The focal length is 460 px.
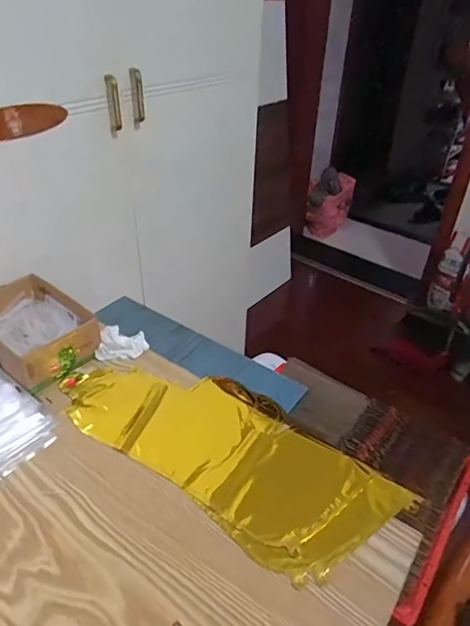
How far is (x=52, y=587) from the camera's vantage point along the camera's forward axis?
44.0 centimetres

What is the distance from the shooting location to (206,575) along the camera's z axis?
17.87 inches

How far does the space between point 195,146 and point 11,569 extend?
3.949 ft

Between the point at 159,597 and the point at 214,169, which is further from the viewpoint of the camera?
the point at 214,169

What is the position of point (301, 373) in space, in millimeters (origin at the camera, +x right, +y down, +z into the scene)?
(154, 138, 1045)

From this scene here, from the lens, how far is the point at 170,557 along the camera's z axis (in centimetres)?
46.8

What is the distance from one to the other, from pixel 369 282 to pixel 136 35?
1.538 m

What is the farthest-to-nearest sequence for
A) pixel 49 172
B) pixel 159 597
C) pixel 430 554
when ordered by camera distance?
pixel 49 172 > pixel 430 554 > pixel 159 597

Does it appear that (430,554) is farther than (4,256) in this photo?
No

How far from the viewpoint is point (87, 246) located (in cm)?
118.1

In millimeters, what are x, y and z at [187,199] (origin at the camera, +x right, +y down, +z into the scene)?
(-157, -377, 1519)

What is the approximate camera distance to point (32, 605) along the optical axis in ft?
1.401

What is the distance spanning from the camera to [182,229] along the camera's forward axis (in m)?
1.586

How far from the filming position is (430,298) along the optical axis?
84.01 inches

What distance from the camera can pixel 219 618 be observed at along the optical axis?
0.423 m

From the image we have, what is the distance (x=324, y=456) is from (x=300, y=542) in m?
0.119

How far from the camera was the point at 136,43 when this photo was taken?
1325 millimetres

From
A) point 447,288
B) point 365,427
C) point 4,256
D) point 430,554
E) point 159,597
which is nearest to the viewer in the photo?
point 159,597

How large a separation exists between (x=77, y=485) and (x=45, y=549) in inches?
2.97

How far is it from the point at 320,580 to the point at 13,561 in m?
0.308

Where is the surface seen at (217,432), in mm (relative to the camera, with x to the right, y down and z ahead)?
(-24, 157, 598)

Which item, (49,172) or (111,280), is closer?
(49,172)

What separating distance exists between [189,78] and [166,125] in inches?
5.96
